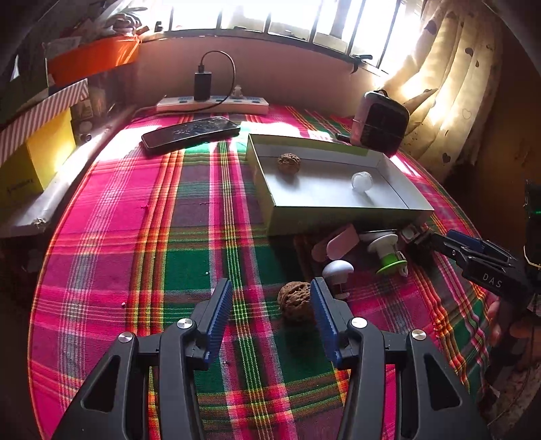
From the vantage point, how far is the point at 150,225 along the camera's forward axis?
0.174 metres

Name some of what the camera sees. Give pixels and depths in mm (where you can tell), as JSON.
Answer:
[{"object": "charger", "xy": [203, 86], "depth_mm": 363}, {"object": "small clear jar", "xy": [362, 181]}, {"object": "shallow white box", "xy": [291, 210], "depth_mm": 169}, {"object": "walnut", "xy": [289, 163], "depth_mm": 247}, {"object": "green-and-white spool", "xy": [389, 254], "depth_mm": 170}, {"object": "cracked phone", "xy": [191, 134], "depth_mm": 284}]

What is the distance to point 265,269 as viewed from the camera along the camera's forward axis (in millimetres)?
168

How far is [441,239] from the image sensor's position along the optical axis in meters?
0.170

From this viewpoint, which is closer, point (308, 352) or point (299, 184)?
point (308, 352)

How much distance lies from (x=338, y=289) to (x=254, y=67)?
606 millimetres

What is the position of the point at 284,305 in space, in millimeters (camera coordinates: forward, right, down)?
(133, 9, 50)

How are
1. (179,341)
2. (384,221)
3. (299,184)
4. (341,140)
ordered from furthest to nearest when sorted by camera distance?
(341,140) > (299,184) > (384,221) > (179,341)

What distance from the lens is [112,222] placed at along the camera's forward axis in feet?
0.543

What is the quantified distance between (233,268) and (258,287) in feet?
0.081

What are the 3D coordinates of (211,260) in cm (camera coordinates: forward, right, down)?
(16.4, -4.8, 2.5)

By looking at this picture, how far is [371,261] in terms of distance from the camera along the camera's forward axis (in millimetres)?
194

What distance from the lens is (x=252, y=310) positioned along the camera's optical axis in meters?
0.143

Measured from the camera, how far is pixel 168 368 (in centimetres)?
5.1

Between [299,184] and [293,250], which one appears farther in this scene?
[299,184]

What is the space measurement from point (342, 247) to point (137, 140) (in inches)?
13.62

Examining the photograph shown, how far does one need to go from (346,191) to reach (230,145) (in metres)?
0.183

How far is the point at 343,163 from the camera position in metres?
0.318
